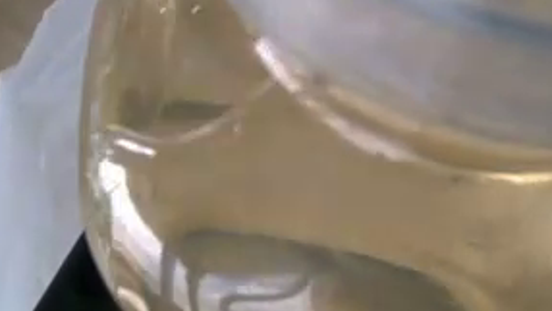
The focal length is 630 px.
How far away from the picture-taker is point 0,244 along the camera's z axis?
9.41 inches

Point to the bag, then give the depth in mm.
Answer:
[14, 236], 243 mm

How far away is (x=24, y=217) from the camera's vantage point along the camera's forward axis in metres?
0.246

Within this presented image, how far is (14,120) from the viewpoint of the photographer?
0.796 feet

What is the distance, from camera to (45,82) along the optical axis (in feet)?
0.814

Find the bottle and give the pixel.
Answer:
(464, 236)
